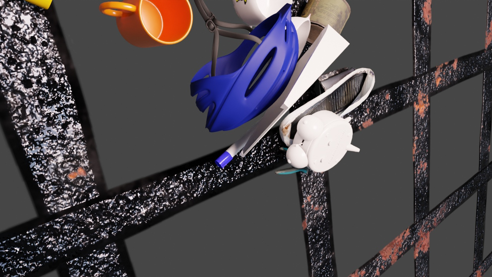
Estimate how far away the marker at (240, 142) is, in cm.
68.7
